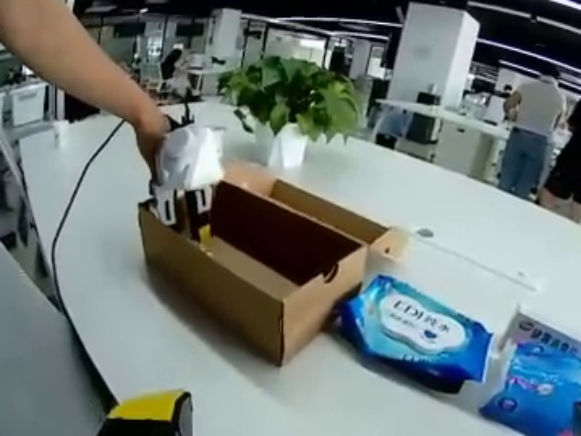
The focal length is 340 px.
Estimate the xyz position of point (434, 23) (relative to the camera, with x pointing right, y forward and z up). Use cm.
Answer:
(212.3, 458.9, 325.7)

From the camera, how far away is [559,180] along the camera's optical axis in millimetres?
1981

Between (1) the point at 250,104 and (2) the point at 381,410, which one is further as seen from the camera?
(1) the point at 250,104

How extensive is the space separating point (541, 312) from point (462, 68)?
5675 mm

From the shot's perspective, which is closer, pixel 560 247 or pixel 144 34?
pixel 560 247

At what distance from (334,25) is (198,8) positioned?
106.05 inches

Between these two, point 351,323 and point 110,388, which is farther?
point 351,323

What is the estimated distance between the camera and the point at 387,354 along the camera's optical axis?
0.327 metres

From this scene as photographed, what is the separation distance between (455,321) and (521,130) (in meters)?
2.673

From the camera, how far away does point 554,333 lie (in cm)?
30.5

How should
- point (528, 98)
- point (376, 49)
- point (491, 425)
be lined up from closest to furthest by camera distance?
point (491, 425)
point (528, 98)
point (376, 49)

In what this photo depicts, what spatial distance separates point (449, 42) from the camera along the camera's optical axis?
4560mm

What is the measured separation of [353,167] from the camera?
1.000 m

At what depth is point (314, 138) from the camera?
86.5cm

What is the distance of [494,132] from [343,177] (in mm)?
2813

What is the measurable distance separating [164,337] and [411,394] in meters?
0.280

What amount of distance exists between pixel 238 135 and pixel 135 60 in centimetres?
580.3

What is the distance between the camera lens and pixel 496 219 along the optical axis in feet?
2.501

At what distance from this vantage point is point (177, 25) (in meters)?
5.623

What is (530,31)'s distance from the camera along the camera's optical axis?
4.087 meters

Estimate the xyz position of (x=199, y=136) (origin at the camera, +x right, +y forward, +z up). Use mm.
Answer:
(-104, 365, 89)

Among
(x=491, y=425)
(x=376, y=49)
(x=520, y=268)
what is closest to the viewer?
(x=491, y=425)

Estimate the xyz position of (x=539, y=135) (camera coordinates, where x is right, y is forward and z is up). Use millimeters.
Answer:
(1950, 2161, 721)
